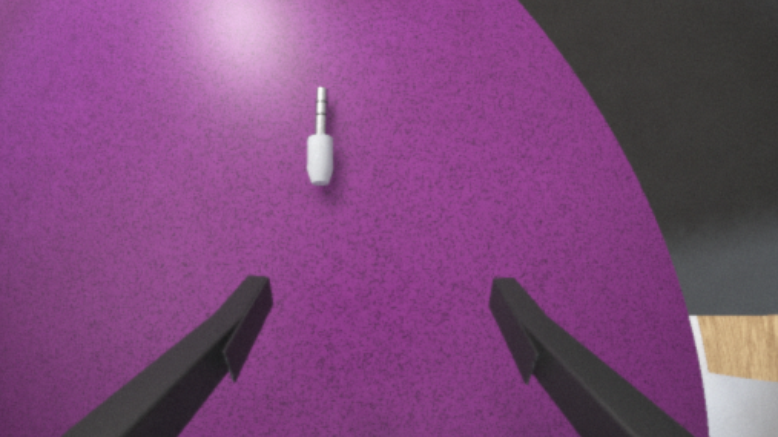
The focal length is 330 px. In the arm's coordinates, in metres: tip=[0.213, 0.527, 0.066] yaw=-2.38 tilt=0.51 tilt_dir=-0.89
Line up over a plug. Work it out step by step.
Plug: pixel (319, 144)
Going straight down, the gripper lands at: (375, 287)
Error right in the image ≈ -0.028 m
Error up in the image ≈ 0.066 m
Image right, in the arm's axes = (cos(yaw), sin(yaw)) = (cos(-2.38), sin(-2.38)) = (-0.724, -0.690)
Image up, in the arm's axes = (-sin(yaw), cos(yaw)) = (0.690, -0.724)
Move = error right × image right + error up × image up = -0.028 × (-0.724, -0.690) + 0.066 × (0.690, -0.724) = (0.066, -0.028) m
Goal = tip + move = (0.213, 0.527) + (0.066, -0.028) = (0.279, 0.499) m
Length of the move = √(0.066² + (-0.028)²) = 0.072 m
Lined up before the move (within 0.02 m)? 0.072 ≥ 0.02, so no
